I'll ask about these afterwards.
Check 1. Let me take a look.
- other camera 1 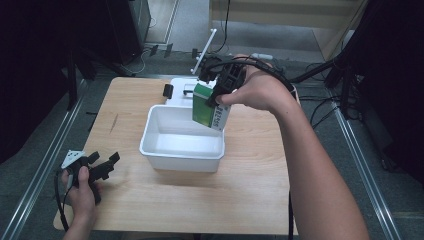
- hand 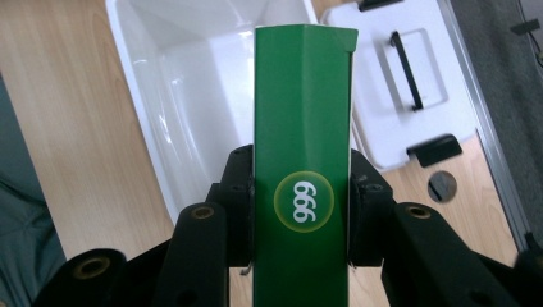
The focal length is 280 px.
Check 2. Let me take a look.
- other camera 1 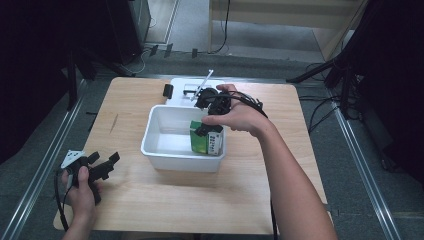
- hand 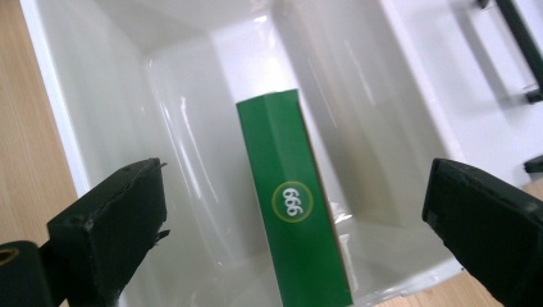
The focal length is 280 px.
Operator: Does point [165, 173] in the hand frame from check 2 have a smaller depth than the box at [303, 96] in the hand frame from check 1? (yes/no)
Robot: no
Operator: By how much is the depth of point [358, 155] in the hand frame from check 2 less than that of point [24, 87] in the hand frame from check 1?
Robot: 9.3 cm
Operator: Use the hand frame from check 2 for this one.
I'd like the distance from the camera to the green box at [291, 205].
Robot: roughly 11.4 cm
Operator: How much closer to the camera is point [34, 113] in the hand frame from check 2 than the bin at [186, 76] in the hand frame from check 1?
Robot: 10.0 cm
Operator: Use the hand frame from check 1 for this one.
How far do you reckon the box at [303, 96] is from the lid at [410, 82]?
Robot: roughly 32.0 cm
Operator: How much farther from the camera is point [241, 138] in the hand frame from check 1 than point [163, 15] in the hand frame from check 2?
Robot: 13.7 cm
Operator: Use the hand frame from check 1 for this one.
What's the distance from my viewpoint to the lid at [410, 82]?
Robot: roughly 34.6 cm
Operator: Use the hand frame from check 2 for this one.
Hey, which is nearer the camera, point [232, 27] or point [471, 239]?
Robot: point [471, 239]
